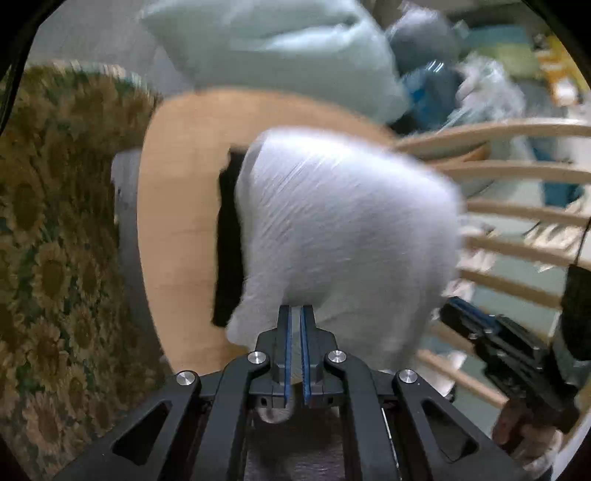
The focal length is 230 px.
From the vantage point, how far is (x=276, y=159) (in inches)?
4.27

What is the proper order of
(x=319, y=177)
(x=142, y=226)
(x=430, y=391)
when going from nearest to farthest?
(x=430, y=391) → (x=319, y=177) → (x=142, y=226)

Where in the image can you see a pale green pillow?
(288, 51)

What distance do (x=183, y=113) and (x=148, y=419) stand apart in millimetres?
282

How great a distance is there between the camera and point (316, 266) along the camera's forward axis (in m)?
0.114

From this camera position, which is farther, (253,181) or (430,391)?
(253,181)

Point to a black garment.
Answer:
(225, 259)

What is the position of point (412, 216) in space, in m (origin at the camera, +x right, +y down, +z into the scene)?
(0.063, -0.018, 0.108)

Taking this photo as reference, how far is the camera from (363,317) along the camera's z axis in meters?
0.127

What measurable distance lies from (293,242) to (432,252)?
0.080 m

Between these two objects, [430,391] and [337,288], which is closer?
[430,391]

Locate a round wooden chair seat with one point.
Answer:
[177, 221]

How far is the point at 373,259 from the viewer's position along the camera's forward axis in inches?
4.49

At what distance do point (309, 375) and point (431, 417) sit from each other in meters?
0.044

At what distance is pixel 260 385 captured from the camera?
0.064m

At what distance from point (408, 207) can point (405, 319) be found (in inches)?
2.76

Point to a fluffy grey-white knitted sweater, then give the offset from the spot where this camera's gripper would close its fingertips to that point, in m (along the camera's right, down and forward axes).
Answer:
[343, 229], offset (0.024, -0.045, -0.023)

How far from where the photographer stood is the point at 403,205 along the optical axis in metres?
0.107

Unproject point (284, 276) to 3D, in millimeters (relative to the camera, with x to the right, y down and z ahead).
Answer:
(-5, 13, 116)

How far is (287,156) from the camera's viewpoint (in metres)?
0.108

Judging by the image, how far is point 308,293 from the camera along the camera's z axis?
0.120 m
